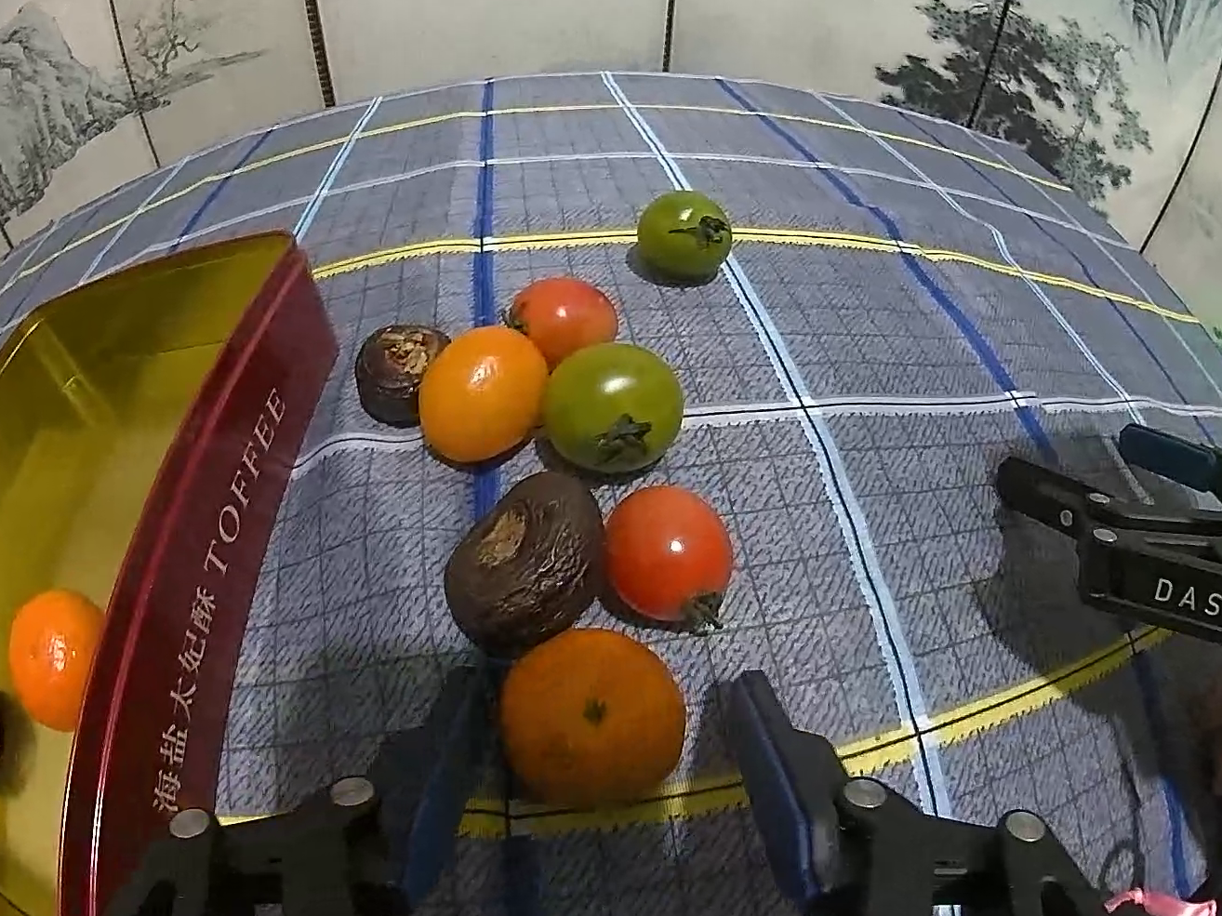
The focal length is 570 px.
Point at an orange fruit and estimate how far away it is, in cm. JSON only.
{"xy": [482, 392], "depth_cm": 14.4}
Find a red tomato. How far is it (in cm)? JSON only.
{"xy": [668, 552], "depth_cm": 12.2}
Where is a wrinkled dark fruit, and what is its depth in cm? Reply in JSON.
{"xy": [524, 562], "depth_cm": 11.6}
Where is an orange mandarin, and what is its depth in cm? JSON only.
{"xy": [593, 716], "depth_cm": 10.1}
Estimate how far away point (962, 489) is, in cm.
16.6
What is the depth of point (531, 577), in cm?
11.5
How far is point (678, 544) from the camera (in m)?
0.122
